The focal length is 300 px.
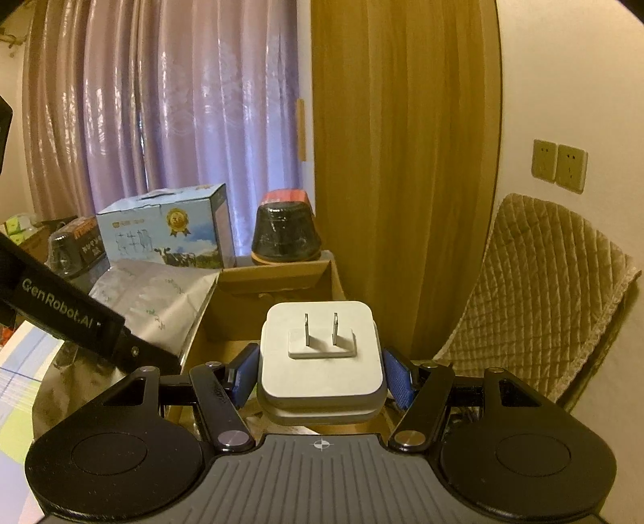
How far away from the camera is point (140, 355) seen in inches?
4.93

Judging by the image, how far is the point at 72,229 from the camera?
498 mm

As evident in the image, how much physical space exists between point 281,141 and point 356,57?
0.82 meters

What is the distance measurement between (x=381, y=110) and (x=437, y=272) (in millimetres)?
462

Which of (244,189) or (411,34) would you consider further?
(244,189)

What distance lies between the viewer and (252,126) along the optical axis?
1.25 m

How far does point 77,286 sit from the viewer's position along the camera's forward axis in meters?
0.51

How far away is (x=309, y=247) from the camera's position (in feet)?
1.66

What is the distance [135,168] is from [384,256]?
1.29m

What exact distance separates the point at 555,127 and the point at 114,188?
5.996 ft

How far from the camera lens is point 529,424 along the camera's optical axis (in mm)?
53

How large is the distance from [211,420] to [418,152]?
0.71 meters

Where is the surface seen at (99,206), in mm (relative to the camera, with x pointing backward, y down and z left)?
(-1320, -401, 1226)

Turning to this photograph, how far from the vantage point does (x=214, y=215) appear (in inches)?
20.32

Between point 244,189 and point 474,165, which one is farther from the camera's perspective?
point 244,189

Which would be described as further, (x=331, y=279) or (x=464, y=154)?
(x=464, y=154)

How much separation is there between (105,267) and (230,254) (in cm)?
33.1

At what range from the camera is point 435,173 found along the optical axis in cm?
66.9

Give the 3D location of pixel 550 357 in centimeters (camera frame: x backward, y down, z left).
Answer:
(-44.0, 14.9, -43.9)

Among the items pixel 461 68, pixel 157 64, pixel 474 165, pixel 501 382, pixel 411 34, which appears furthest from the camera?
pixel 157 64

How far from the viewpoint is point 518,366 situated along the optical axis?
532mm

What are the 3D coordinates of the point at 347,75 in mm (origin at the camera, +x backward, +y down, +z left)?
(-545, -439, -59)

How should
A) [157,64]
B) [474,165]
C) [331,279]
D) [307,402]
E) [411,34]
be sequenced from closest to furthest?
[307,402] < [331,279] < [411,34] < [474,165] < [157,64]
